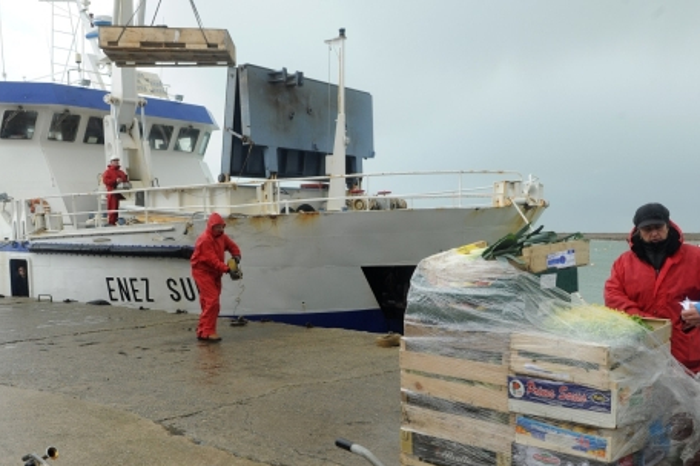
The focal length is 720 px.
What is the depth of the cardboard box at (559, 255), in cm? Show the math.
Edges: (521, 260), (589, 251)
True size: about 33.6 cm
Size in the image = sqrt((589 - 521)^2 + (260 - 251)^2) = 69 px
Depth = focal length * true size / size in the image = 720 * 33.6 / 69 = 350.6 cm
